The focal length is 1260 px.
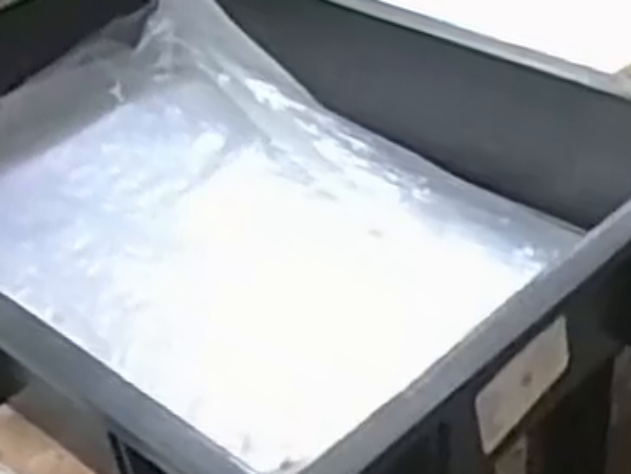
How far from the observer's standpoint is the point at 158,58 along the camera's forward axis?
83.5cm

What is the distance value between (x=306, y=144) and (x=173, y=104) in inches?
4.88

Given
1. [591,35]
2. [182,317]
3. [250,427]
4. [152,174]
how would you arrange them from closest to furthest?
1. [250,427]
2. [182,317]
3. [152,174]
4. [591,35]

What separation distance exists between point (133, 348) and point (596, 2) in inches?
19.79

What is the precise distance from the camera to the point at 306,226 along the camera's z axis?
68.0cm

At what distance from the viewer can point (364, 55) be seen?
2.463 feet

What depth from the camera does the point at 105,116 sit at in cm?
80.5

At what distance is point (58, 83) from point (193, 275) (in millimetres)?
211

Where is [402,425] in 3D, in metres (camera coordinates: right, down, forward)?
(0.031, 0.067, 0.450)

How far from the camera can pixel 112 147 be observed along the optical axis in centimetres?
77.7

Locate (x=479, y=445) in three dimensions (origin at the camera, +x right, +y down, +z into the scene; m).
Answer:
(0.067, 0.085, 0.514)

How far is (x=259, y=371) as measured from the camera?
0.602 metres

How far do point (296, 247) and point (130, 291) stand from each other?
90mm

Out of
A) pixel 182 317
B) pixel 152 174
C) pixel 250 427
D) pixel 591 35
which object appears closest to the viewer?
pixel 250 427

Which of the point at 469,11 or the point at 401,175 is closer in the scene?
the point at 401,175

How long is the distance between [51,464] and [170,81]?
1.084 feet

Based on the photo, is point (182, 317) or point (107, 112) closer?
point (182, 317)

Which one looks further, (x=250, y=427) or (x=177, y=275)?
(x=177, y=275)

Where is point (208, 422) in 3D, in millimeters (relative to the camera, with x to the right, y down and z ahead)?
(-49, 85, 584)

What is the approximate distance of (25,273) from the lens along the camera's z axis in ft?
2.186

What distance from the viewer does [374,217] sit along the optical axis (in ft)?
2.227

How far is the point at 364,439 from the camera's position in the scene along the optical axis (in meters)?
0.447

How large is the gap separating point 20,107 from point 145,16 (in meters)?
0.106
